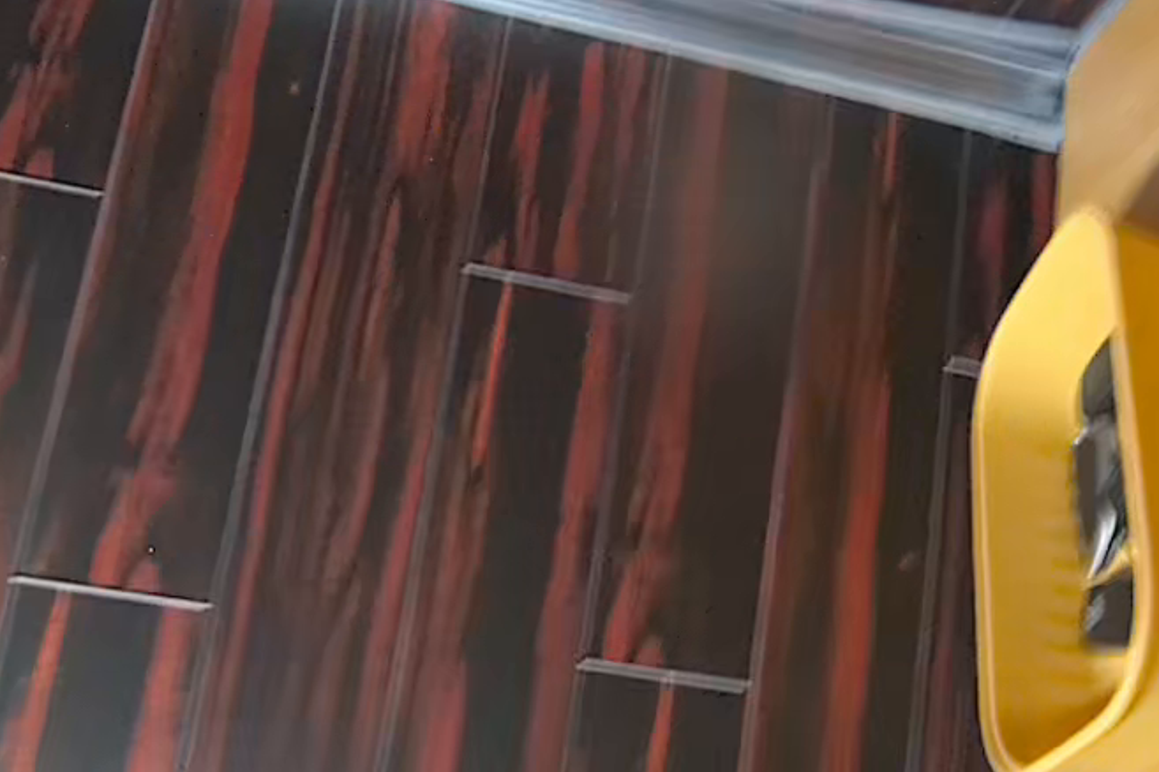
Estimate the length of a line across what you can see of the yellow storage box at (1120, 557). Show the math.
Real size ~ 22.6 cm
Edge pixels: (1106, 218), (1130, 764)
Size in pixels = sqrt((1130 - 1106)**2 + (764 - 218)**2) = 547 px
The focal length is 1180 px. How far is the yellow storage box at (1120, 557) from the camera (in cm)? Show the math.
Depth = focal length * real size / size in pixels = 1180 * 22.6 / 547 = 48.8 cm
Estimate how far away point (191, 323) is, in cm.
74.4
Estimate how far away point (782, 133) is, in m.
0.834
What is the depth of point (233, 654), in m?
0.716
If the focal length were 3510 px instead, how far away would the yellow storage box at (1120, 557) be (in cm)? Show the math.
Depth = focal length * real size / size in pixels = 3510 * 22.6 / 547 = 145.0 cm
